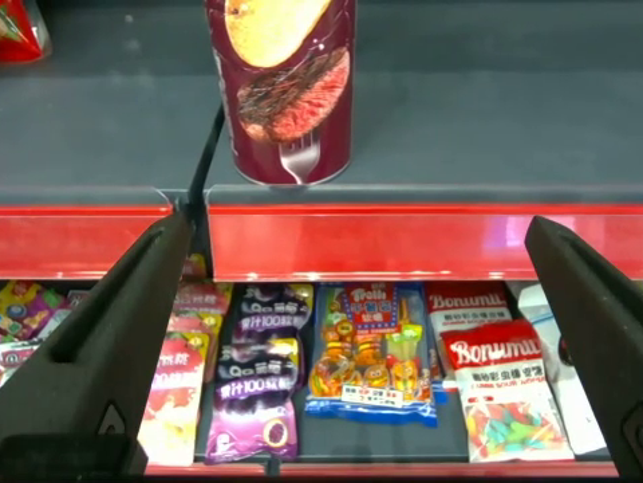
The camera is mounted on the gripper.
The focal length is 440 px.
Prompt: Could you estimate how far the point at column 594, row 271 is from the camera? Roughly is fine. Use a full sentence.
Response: The camera is separated from the point at column 594, row 271 by 10 centimeters.

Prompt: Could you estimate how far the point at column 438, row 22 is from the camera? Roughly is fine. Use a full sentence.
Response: The camera is separated from the point at column 438, row 22 by 40 centimeters.

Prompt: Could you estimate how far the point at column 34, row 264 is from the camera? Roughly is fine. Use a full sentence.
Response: The camera is separated from the point at column 34, row 264 by 24 centimeters.

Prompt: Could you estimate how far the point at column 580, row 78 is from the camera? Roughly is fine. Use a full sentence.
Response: The camera is separated from the point at column 580, row 78 by 32 centimeters.

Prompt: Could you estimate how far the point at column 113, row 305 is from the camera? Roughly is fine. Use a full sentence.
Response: The camera is separated from the point at column 113, row 305 by 9 centimeters.

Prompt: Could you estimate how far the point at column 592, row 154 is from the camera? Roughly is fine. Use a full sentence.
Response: The camera is separated from the point at column 592, row 154 by 25 centimeters.

